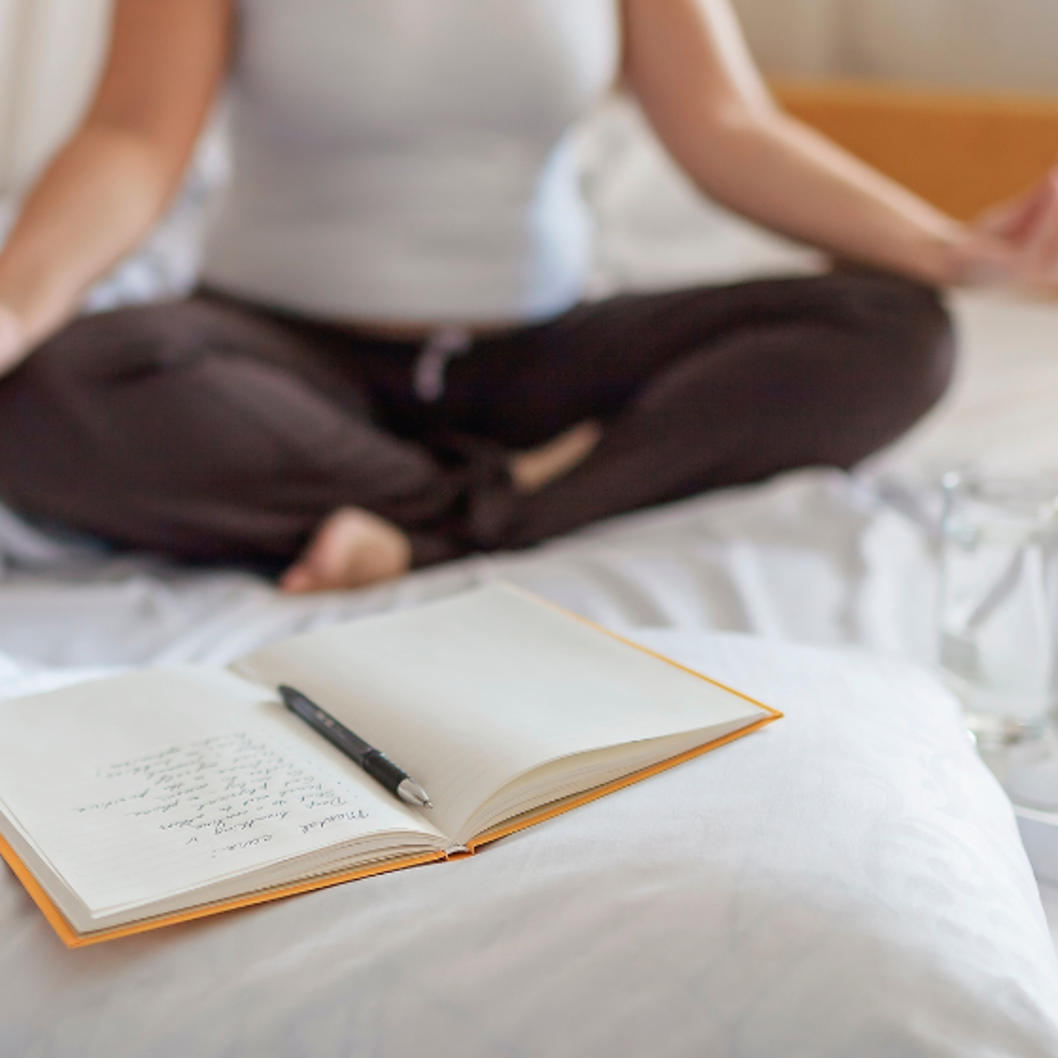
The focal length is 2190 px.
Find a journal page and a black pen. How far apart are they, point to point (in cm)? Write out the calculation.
Journal page: pixel (490, 694), depth ≈ 87.4 cm
Black pen: pixel (354, 749), depth ≈ 84.6 cm
Gap in the image plane ≈ 5.8 cm
Depth gap = 87.4 - 84.6 = 2.8 cm
Distance = √(gap in the image plane² + depth gap²) = √(5.8² + 2.8²) = 6.4 cm
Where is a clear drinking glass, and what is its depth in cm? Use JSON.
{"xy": [998, 601], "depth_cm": 98.8}
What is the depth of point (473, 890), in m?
0.76
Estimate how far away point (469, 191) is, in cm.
146.2
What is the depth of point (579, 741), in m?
0.81
